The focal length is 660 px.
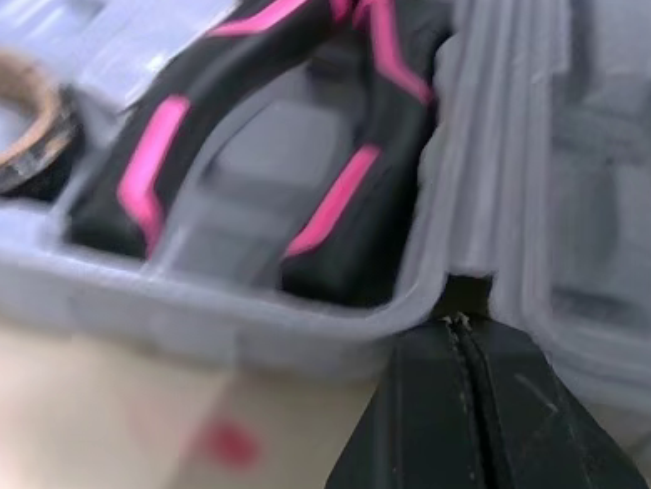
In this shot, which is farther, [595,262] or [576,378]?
[595,262]

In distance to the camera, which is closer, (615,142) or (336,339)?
(336,339)

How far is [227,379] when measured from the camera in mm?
114

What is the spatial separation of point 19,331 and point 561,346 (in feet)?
0.297

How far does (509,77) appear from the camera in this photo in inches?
5.42

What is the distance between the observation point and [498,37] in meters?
0.148

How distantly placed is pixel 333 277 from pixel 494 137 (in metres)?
0.044

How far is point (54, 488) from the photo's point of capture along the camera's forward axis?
0.101 m

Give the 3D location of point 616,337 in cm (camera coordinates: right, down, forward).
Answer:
(4.4, 1.4, 9.4)

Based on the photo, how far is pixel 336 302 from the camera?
0.336ft

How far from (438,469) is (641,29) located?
0.478ft

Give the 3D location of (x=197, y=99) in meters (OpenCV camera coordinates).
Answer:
(-0.024, -0.027, 0.129)

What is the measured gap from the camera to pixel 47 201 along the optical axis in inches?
4.69

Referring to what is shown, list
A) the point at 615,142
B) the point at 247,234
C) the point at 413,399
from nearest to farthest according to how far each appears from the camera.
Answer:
the point at 413,399, the point at 247,234, the point at 615,142

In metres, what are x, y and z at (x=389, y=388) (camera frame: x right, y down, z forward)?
(0.008, 0.017, 0.077)

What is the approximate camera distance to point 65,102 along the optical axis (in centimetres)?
12.7

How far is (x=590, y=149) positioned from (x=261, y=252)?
0.085m

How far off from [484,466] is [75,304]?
0.219ft

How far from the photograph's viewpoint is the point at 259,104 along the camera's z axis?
14.8cm

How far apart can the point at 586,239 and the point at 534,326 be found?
0.147ft

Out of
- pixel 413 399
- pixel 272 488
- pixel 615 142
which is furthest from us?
pixel 615 142

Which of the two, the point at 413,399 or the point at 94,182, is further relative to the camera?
the point at 94,182

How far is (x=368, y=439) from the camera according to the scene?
0.231 ft
